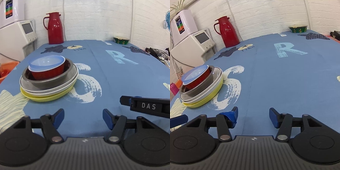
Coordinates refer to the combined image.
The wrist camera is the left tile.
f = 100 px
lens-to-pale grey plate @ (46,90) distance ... 20.3 cm
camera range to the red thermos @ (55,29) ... 68.4 cm
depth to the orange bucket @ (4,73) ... 62.3 cm
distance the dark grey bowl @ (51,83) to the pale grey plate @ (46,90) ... 2.0 cm
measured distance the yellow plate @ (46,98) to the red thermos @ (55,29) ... 70.1 cm
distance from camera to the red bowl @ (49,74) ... 21.9 cm
